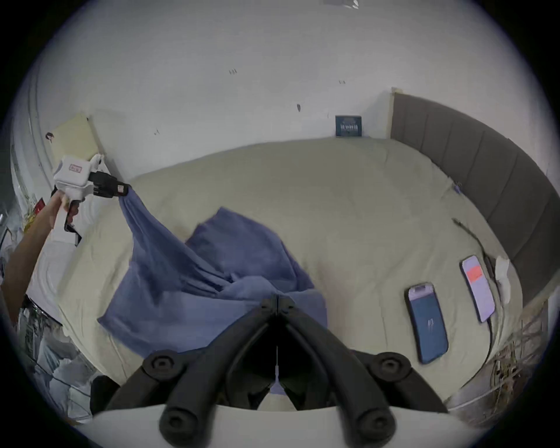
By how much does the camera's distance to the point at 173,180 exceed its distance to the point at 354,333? around 51.9 centimetres
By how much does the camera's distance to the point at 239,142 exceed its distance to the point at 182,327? around 76.2 centimetres
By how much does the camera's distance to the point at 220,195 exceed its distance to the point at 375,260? around 23.3 centimetres
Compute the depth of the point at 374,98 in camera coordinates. around 72.0 centimetres
